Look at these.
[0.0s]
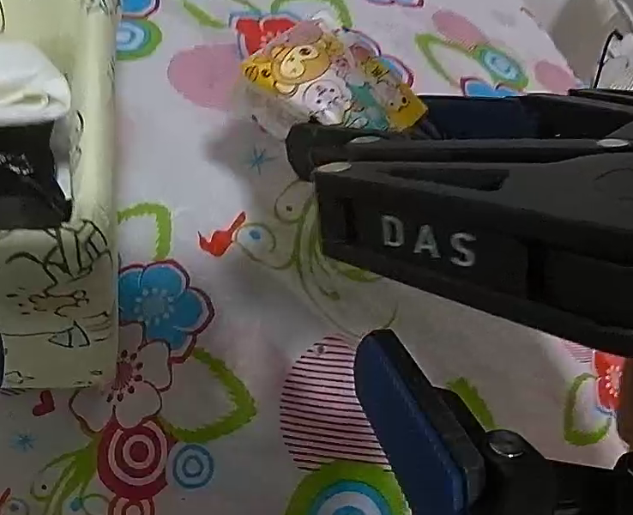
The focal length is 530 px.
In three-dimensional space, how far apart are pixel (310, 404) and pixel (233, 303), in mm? approximately 51 millimetres
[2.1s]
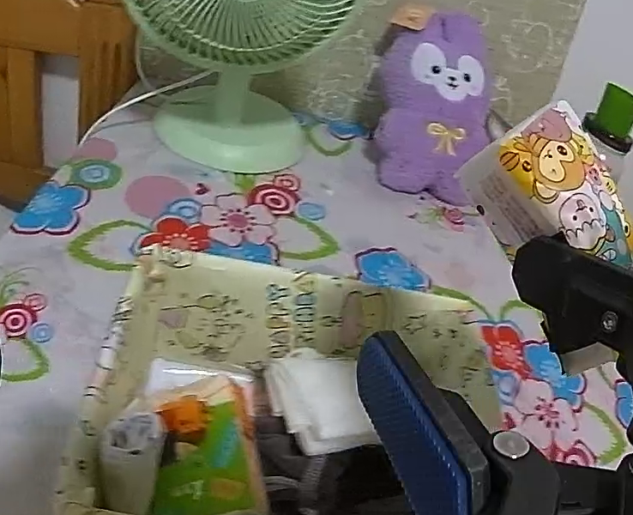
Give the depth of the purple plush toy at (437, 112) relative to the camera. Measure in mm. approximately 551 millimetres
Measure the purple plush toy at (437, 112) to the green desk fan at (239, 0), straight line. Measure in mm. approximately 263 millimetres
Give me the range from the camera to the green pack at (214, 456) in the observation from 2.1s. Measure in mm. approximately 222 millimetres
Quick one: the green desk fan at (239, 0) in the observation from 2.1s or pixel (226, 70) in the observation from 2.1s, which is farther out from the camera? pixel (226, 70) in the observation from 2.1s
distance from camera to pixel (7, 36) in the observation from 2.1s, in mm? approximately 569 millimetres
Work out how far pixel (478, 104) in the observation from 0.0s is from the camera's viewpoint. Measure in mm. approximately 176 millimetres
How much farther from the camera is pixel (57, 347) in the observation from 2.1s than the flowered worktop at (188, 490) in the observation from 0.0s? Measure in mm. 143 millimetres
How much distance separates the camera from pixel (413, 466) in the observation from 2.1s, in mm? approximately 92 millimetres
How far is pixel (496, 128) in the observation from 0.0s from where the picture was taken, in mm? approximately 173 millimetres
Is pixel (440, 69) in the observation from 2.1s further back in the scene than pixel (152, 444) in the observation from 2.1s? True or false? true
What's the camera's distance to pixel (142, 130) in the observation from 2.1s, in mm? approximately 540 millimetres
